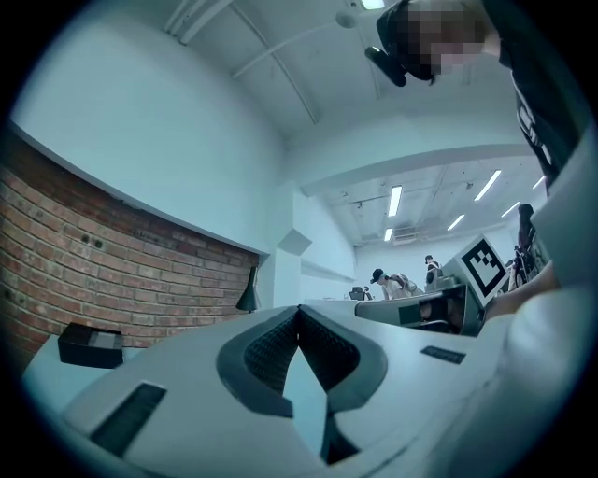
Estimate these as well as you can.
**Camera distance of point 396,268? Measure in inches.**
176.0 inches

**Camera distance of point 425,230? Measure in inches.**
163.2 inches

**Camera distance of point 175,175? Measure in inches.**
20.9 inches

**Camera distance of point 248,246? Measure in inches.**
37.2 inches

